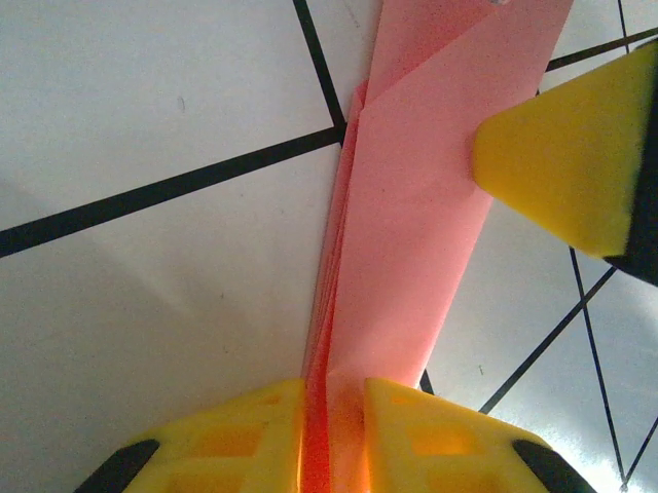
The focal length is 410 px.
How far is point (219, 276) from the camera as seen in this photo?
8.4cm

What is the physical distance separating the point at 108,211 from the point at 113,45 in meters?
0.030

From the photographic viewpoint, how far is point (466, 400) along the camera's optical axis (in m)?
0.129

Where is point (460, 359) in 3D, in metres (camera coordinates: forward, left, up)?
(0.128, -0.042, -0.035)

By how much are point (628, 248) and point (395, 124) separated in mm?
58

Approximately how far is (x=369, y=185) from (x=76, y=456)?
0.080 m

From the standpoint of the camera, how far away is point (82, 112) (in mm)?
70

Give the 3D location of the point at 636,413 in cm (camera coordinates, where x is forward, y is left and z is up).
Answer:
(20.8, -16.0, -8.5)

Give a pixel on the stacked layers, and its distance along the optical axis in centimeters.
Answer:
[411, 205], 10.4 centimeters

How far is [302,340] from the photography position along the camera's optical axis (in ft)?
0.312

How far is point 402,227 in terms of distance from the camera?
0.103 m

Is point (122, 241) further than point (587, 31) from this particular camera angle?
No

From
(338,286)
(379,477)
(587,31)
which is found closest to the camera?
(379,477)

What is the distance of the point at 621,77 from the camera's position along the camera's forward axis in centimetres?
6.1

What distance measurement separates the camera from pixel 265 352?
0.090 m

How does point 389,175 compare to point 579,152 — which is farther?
point 389,175

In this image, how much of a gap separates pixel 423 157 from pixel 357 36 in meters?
0.036

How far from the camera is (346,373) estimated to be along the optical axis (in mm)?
95
